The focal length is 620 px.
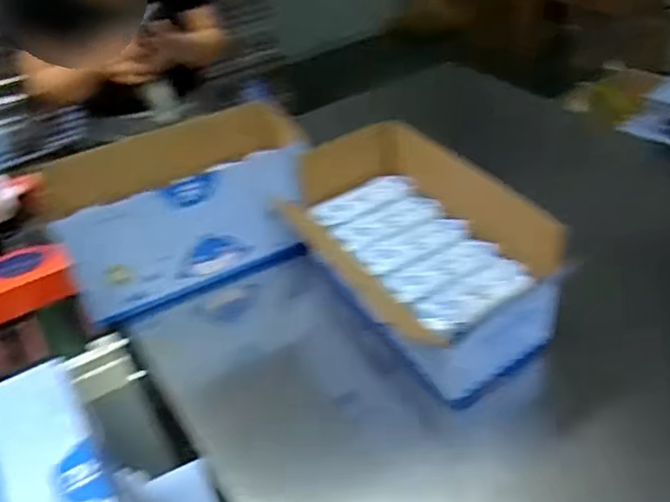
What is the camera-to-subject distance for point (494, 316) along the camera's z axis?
2.789ft

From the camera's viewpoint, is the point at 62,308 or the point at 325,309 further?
the point at 62,308

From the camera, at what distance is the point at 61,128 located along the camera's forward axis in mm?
2170

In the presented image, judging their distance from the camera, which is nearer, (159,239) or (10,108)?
(159,239)

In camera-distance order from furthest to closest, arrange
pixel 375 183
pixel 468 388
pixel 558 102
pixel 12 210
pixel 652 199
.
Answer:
pixel 558 102
pixel 652 199
pixel 12 210
pixel 375 183
pixel 468 388

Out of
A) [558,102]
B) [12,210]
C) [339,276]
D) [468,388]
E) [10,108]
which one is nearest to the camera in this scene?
[468,388]

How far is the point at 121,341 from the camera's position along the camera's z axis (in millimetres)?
1115

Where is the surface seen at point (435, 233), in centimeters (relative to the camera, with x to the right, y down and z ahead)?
(16.6, -2.8, 102.6)

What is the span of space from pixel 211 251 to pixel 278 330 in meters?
0.239

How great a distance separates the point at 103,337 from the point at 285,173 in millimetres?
430

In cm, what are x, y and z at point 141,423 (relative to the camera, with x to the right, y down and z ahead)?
(-35.1, 31.6, 115.3)

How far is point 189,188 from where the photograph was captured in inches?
40.89

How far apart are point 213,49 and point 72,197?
2.860 ft

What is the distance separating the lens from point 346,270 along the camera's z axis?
1010mm

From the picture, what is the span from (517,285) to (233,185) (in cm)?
49.1

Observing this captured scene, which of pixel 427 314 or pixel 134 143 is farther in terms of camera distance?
pixel 134 143

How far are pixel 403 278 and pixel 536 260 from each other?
199 millimetres

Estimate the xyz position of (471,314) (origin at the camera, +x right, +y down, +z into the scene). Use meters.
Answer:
(0.188, 0.087, 0.841)

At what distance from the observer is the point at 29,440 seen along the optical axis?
0.732 meters

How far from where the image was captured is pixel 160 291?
3.611 ft

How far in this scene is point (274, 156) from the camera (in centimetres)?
105.7

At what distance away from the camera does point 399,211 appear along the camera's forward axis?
1.100 metres

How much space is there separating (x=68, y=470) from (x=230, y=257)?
1.637 feet
